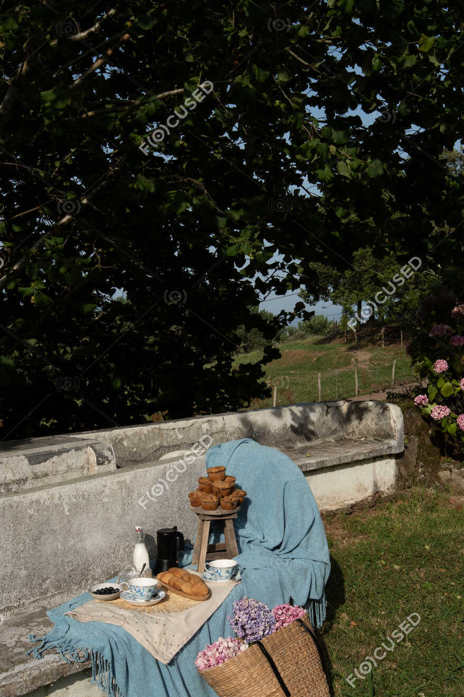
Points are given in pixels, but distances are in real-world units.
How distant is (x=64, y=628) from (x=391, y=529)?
139 inches

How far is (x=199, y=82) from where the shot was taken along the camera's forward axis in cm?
457

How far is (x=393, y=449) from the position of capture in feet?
22.6

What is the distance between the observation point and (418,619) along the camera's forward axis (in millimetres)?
4275

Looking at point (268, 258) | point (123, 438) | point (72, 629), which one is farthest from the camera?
point (123, 438)

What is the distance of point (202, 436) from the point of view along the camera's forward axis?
587 centimetres

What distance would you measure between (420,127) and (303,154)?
4.25ft

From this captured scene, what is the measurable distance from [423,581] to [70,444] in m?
2.72

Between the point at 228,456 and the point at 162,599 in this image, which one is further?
the point at 228,456

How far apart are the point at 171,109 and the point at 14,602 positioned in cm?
335

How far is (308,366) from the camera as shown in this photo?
98.0ft

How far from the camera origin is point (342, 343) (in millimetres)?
34188

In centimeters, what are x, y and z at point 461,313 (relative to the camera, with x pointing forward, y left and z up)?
(681, -225, 34)

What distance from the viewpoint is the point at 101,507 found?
4.14 m

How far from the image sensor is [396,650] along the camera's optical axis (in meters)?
3.94

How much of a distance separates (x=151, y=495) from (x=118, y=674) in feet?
4.81

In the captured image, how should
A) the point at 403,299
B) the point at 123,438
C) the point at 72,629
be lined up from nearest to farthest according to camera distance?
the point at 72,629 → the point at 123,438 → the point at 403,299

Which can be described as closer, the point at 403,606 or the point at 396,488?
the point at 403,606

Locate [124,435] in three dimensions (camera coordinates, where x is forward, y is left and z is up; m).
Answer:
(5.43, 0.86, -0.69)

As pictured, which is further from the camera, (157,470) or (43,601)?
(157,470)

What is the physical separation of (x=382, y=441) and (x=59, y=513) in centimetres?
405

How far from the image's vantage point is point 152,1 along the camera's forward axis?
5039 mm

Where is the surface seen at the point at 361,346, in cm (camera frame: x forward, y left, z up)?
(3193, -598, 9)
